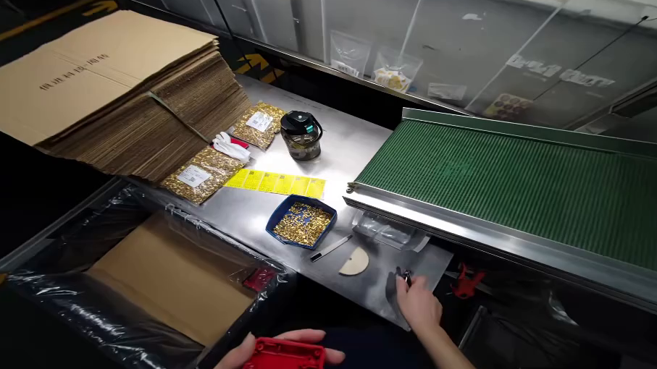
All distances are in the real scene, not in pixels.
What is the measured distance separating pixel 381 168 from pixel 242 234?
48.5 centimetres

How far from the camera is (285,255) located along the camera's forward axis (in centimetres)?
66.3

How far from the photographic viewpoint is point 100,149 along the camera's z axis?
1.820ft

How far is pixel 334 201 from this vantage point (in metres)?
0.719

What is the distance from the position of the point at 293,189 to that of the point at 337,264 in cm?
33.8

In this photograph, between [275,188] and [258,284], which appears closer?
[258,284]

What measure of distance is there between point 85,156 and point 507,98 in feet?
3.223

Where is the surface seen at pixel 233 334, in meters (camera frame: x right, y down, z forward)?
(-0.205, 0.431, 0.486)

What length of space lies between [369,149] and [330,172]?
174 mm

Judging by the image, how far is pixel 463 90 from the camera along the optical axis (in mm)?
566

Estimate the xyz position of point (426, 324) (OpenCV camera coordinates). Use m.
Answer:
(0.187, 0.352, 0.418)

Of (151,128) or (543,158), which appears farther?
(151,128)

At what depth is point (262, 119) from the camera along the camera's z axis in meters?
0.817

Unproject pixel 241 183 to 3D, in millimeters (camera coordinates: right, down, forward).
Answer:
(-276, -4, 739)

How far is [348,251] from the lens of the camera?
0.641 meters

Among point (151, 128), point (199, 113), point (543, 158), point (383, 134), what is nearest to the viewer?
point (543, 158)

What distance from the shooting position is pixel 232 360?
0.202 meters

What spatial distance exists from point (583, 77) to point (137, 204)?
1.087 metres

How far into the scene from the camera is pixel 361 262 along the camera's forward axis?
2.020 ft

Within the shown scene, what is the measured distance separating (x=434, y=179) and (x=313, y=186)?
38.0cm

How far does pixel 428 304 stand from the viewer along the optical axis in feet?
1.494

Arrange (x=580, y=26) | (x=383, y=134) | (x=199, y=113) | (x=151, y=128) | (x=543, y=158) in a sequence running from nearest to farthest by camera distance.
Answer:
1. (x=580, y=26)
2. (x=543, y=158)
3. (x=151, y=128)
4. (x=199, y=113)
5. (x=383, y=134)

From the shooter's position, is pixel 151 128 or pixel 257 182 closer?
pixel 151 128
